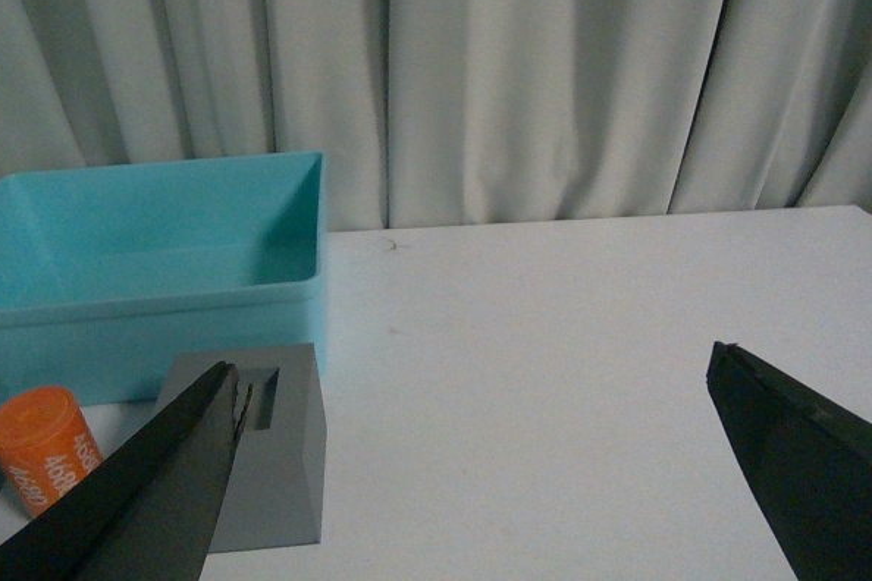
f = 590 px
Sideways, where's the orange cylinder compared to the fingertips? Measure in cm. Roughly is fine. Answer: Just about 21 cm to the left.
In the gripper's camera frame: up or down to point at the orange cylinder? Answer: Go down to aim at the orange cylinder.
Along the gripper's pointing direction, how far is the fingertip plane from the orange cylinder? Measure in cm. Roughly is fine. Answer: Looks like 15 cm.
